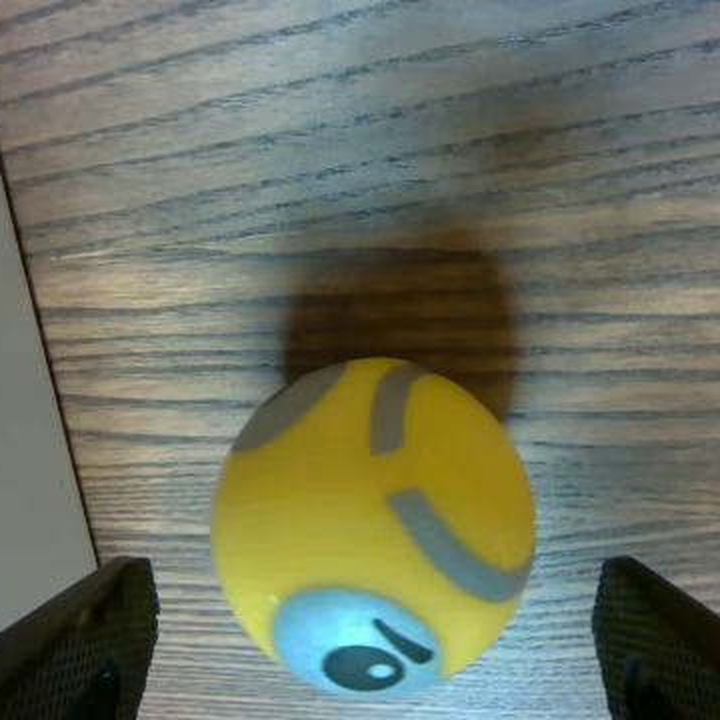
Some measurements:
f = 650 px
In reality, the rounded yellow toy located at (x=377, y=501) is 0.05 m wide.
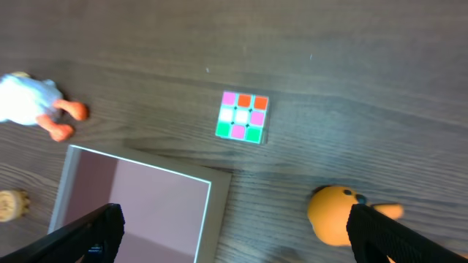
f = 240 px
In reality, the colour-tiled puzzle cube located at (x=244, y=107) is 0.06 m wide.
